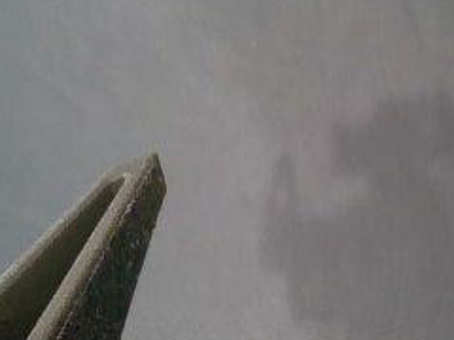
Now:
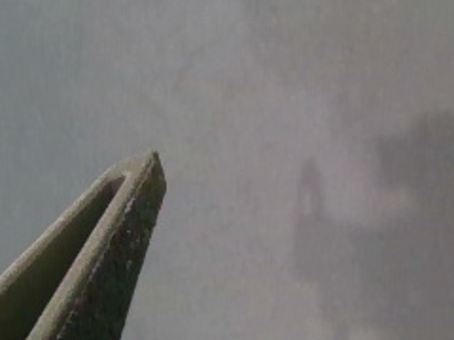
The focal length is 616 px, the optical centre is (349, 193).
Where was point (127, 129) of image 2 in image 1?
[42, 127]
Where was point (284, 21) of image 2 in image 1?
[194, 6]
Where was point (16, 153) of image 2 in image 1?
out of view
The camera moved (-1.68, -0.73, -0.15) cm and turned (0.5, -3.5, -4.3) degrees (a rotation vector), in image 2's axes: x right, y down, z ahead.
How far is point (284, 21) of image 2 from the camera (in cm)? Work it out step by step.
Same point in image 1: (194, 6)
Lens distortion: small
Corrected for the turn = (194, 6) rotated by (-0.5, 3.5, 4.3) degrees = (248, 5)
Shift in x = 248 - 284 = -36 px
Pixels from centre = 248 - 349 = -101 px
Depth = (focal length * move right - pixels from centre * move ahead) / shift = (616 * (-1.68) - (-101) * (-0.15)) / (-36) = (-1034.88 - 15.15) / (-36) = -1050.03 / (-36) = 29.2 cm
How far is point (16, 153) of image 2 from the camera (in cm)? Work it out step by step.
Same point in image 1: out of view, so can't triangulate
Estimated depth ~ 31.1 cm
